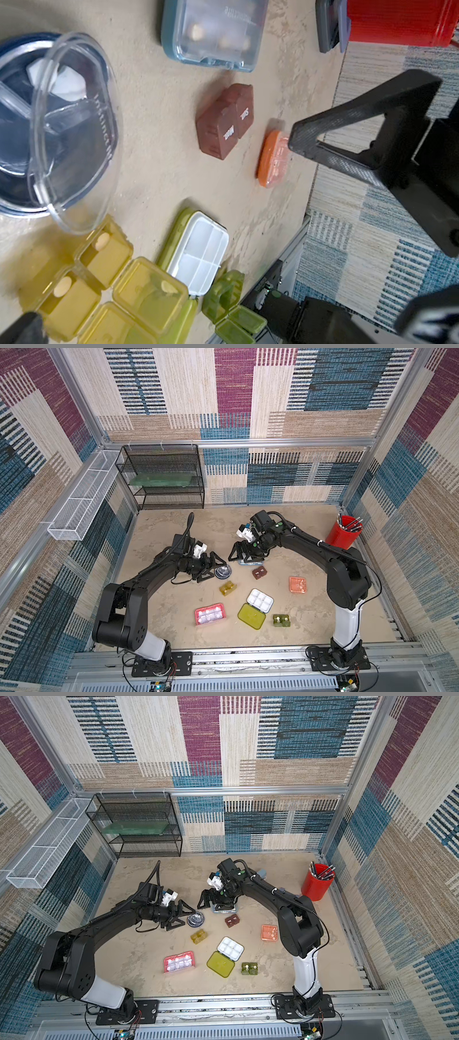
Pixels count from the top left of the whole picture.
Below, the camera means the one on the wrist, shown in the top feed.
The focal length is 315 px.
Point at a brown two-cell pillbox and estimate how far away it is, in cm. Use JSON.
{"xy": [225, 123], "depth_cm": 24.2}
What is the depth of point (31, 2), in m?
0.123
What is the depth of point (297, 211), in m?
0.646
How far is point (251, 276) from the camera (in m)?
0.495
